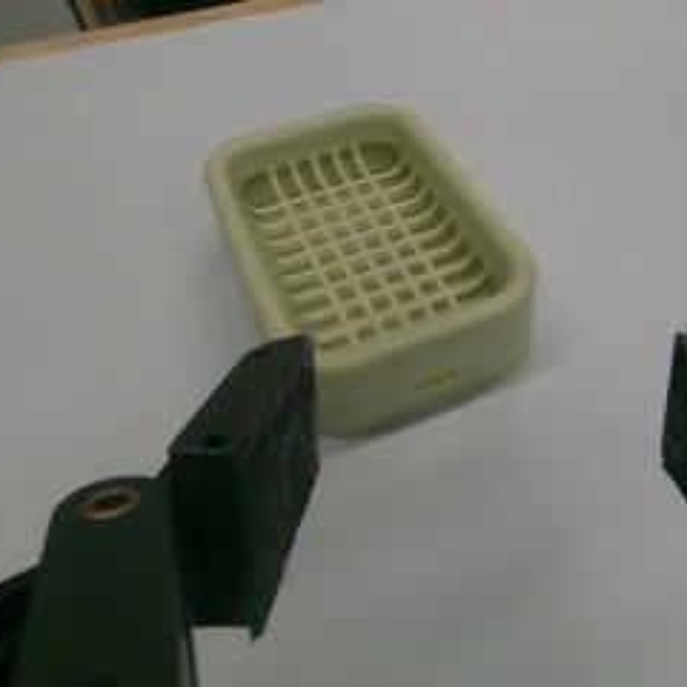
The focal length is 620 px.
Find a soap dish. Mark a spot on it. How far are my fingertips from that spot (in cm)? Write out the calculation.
Where the fingertips would meet: at (479, 385), depth ≈ 11.4 cm
Soap dish: at (387, 267), depth ≈ 21.3 cm
Ahead = object depth - fingertip depth = 21.3 - 11.4 = 9.9 cm
Right of the fingertips ≈ -2.3 cm
Down from the fingertips ≈ -3.4 cm
Distance = sqrt(ahead^2 + right^2 + down^2) = sqrt(9.9^2 + (-2.3)^2 + (-3.4)^2) = 10.7 cm
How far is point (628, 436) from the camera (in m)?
0.191
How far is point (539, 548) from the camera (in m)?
0.170
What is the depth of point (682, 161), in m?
0.277
